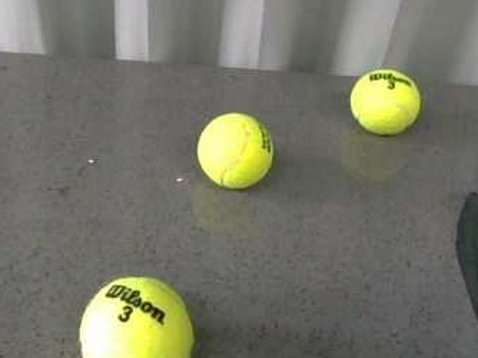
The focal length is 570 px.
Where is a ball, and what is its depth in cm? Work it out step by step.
Location: (136, 330)
Edge pixels: (80, 337), (192, 337)
Apparent span = 192 - 80 = 112 px
Real span ≈ 6.6 cm
Distance = focal length * real span / apparent span = 570 * 6.6 / 112 = 33.6 cm
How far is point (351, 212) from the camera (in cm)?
50.0
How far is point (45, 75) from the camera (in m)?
0.679
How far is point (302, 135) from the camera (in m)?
0.600
